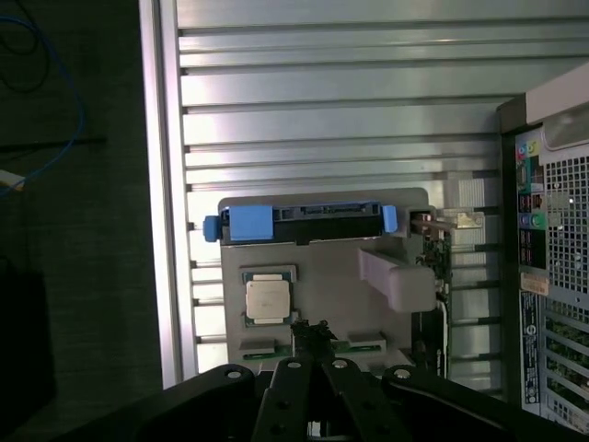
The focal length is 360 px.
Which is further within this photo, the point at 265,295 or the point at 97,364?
the point at 97,364

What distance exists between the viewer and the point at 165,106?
0.38 m

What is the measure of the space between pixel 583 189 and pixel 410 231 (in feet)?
0.46

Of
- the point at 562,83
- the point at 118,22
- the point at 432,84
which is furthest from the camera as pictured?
the point at 118,22

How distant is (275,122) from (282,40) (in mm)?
86

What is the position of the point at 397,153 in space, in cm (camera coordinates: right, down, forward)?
(10.9, -7.6, 38.2)

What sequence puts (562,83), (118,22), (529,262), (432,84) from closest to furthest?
(562,83), (529,262), (432,84), (118,22)

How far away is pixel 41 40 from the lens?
120.1 centimetres

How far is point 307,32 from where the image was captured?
0.38m

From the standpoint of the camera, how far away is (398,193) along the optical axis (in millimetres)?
378

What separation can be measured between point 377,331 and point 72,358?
124.2 centimetres

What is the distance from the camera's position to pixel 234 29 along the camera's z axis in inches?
14.74

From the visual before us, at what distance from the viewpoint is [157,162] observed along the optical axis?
373 mm

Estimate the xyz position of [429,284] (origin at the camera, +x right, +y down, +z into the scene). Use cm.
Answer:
(8.9, 3.9, 23.7)

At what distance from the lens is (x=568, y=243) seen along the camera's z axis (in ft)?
1.02

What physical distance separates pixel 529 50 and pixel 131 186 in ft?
3.76

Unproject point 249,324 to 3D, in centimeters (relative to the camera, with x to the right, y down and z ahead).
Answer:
(-4.4, 9.9, 36.2)

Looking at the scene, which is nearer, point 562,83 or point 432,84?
point 562,83

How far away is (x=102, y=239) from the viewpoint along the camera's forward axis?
121.0cm

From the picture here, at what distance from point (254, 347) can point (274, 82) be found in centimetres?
27.0

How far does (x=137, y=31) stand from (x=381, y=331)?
4.166 ft

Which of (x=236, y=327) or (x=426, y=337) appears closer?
(x=426, y=337)

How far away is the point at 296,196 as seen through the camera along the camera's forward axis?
378 mm
